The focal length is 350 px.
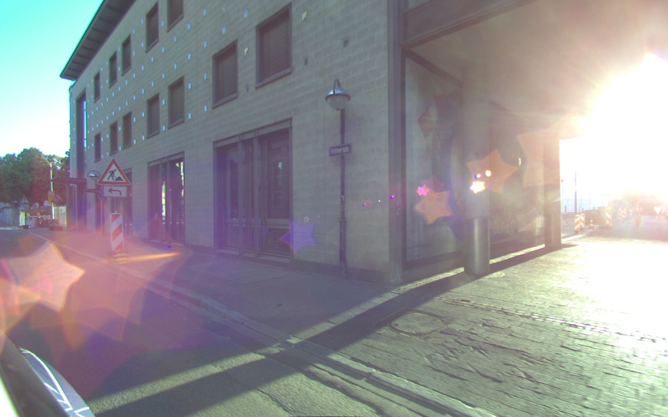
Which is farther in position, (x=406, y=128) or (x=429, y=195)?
(x=429, y=195)

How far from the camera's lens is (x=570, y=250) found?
11.6m

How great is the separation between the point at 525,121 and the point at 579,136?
13.8 feet

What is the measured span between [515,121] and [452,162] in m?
4.87

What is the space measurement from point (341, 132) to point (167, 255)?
7.73 m

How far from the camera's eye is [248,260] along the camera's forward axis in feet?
30.4

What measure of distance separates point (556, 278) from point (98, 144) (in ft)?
81.0

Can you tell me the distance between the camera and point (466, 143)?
7.18 m

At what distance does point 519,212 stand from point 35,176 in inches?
2818

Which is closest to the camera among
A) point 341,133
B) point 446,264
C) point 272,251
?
point 341,133

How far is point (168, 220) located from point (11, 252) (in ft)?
20.4

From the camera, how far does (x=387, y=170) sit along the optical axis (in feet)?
20.1

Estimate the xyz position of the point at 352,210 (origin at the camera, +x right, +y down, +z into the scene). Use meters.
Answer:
(0.45, 0.05, 6.66)

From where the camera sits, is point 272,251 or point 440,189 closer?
point 440,189

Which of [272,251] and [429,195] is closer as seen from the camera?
[429,195]

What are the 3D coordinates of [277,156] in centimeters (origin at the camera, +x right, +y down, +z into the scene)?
(-168, -162, 1136)

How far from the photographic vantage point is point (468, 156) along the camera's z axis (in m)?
7.15

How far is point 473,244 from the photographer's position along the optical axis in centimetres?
834

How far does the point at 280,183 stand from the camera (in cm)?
1925

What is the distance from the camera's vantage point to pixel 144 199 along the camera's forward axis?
1502cm

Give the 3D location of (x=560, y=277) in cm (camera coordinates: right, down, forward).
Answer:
(453, 134, 679)

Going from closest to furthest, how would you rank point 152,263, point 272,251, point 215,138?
point 272,251 < point 152,263 < point 215,138

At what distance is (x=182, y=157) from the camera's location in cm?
1228
